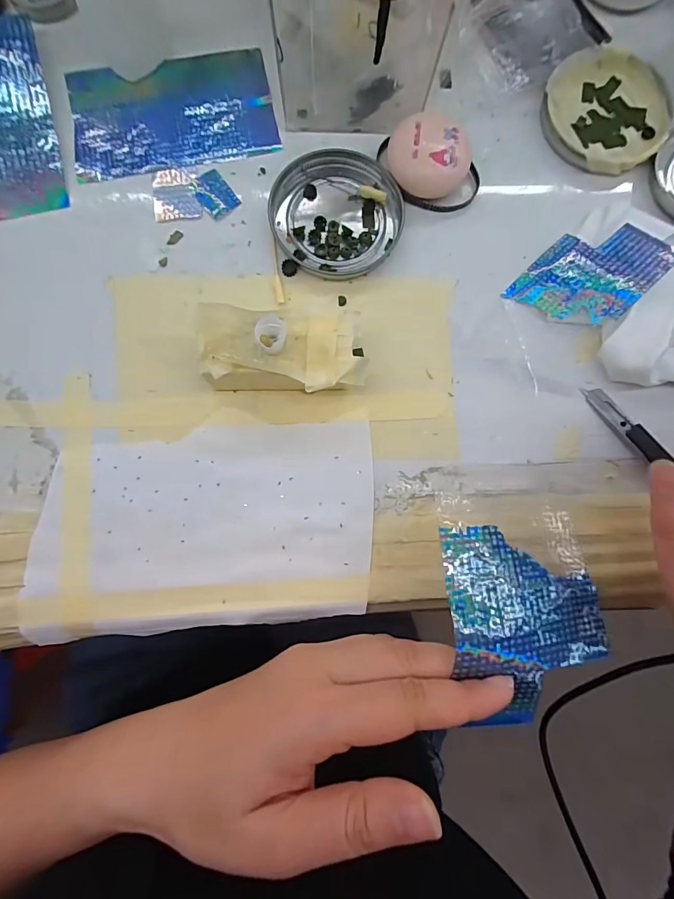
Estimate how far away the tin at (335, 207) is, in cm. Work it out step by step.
Endpoints: (267, 214), (404, 214)
Actual size: about 8.3 cm
Size in pixels = 404 - 267 = 137 px
Focal length: about 410 px
Depth = focal length * actual size / size in pixels = 410 * 8.3 / 137 = 24.8 cm
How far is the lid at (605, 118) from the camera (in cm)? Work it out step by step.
Endpoints: (540, 113), (672, 113)
Actual size: about 8.4 cm
Size in pixels = 672 - 540 = 132 px
Depth = focal length * actual size / size in pixels = 410 * 8.4 / 132 = 26.1 cm
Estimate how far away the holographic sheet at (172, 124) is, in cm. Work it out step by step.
Endpoints: (73, 131), (272, 103)
Actual size: about 12.7 cm
Size in pixels = sqrt((272 - 73)^2 + (131 - 103)^2) = 201 px
Depth = focal length * actual size / size in pixels = 410 * 12.7 / 201 = 25.9 cm
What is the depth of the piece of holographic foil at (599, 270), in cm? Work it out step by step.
Endpoints: (503, 298), (673, 246)
Actual size: about 10.6 cm
Size in pixels = sqrt((673 - 503)^2 + (298 - 246)^2) = 178 px
Depth = focal length * actual size / size in pixels = 410 * 10.6 / 178 = 24.4 cm
